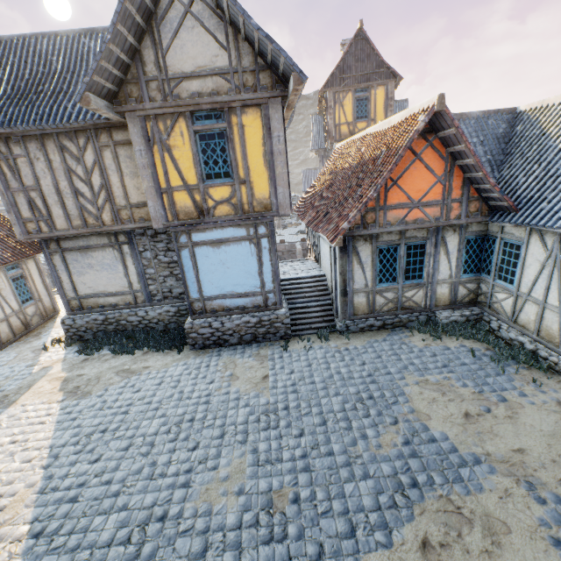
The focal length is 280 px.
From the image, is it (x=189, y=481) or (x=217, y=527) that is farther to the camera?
(x=189, y=481)

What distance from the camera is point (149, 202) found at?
26.2 ft

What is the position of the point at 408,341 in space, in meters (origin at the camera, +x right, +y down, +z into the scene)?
(3.88, 1.85, 8.54)

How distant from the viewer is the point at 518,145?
8438 mm

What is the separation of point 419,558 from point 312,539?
4.75 feet

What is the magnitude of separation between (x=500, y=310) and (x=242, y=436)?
8153 millimetres

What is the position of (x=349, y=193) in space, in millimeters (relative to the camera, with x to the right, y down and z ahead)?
(2148, -2723, 8758)

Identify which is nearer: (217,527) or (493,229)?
(217,527)

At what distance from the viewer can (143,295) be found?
10430mm

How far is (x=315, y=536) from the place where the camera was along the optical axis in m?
4.14

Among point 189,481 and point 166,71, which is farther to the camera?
point 166,71

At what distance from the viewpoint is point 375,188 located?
6.80 meters

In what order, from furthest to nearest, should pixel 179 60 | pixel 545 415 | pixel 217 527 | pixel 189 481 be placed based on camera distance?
pixel 179 60 > pixel 545 415 > pixel 189 481 > pixel 217 527

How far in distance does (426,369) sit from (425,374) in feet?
0.74

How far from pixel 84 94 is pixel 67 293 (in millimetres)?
7045

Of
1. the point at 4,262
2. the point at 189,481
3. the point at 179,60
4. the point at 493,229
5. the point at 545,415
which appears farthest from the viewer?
the point at 4,262

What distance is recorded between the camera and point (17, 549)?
437 centimetres

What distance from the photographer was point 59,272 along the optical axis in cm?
995

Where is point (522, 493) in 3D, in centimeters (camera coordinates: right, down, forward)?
(381, 334, 441)

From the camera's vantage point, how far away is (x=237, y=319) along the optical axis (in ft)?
29.5

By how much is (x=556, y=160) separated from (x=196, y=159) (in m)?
9.20

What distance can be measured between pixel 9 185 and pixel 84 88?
4.77 metres

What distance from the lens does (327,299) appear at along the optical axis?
10156mm
